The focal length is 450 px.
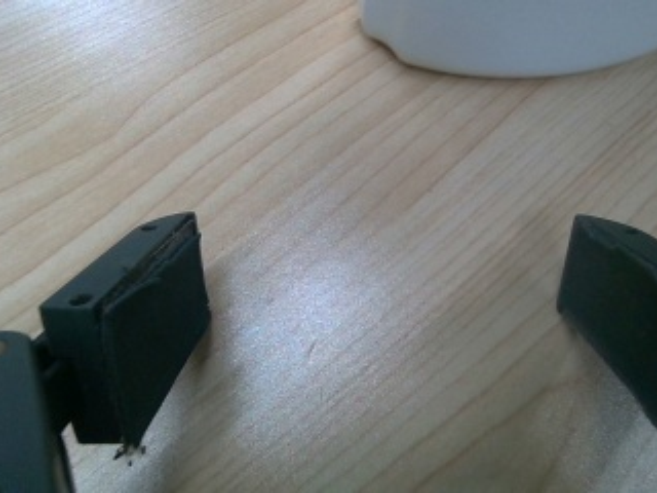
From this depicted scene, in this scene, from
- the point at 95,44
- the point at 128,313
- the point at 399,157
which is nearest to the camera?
the point at 128,313

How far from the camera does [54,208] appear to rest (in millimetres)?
116

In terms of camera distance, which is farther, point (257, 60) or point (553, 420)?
point (257, 60)

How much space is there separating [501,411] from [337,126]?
0.271ft

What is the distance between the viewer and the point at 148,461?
9.1 centimetres

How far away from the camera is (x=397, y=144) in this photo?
0.12 metres

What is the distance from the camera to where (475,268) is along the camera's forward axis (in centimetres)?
10.5

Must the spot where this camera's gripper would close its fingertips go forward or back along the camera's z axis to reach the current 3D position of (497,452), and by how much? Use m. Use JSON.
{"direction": "back", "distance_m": 0.023}

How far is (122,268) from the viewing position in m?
0.07

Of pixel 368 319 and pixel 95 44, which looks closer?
pixel 368 319

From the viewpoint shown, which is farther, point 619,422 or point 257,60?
point 257,60

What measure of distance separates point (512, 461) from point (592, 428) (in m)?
0.02

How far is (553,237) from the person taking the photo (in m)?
0.11

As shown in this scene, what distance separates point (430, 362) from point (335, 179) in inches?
2.02

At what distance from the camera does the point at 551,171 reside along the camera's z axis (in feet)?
0.38

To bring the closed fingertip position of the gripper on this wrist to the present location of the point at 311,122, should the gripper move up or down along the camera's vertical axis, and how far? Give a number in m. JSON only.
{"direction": "up", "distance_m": 0.037}

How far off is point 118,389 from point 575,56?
0.468ft

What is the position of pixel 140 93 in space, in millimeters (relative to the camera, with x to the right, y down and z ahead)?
(-54, -44, 131)

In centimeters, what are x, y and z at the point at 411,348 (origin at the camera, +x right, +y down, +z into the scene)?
(1.9, 2.3, 9.8)

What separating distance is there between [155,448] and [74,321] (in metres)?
0.04

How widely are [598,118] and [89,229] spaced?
14.0 centimetres

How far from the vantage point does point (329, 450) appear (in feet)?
0.30

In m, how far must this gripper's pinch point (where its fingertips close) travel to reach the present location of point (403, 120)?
0.04

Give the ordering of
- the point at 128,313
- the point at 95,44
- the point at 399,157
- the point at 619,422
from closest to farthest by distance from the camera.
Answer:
1. the point at 128,313
2. the point at 619,422
3. the point at 399,157
4. the point at 95,44

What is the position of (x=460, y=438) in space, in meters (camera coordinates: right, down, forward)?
(0.027, 0.039, 0.090)

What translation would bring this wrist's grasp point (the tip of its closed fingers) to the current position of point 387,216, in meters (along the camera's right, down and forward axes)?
(-0.002, -0.010, 0.001)

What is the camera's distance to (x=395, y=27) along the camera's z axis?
12.8 centimetres
